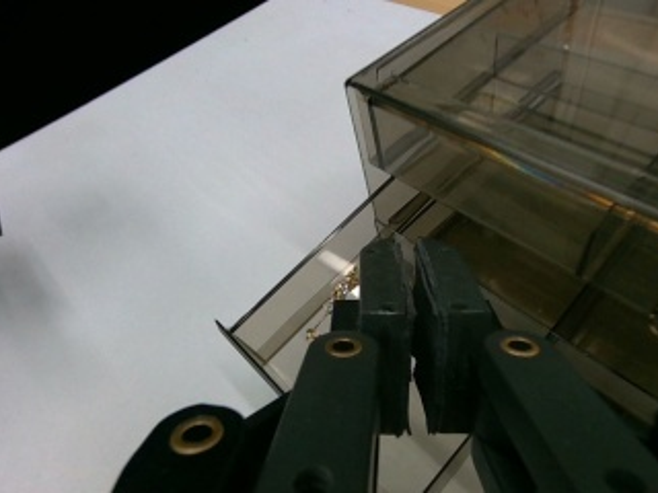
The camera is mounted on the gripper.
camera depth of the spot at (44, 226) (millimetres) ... 305
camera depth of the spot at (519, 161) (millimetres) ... 101
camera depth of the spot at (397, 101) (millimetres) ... 123
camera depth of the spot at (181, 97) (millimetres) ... 372
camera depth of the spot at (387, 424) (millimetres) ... 78
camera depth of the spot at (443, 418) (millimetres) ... 76
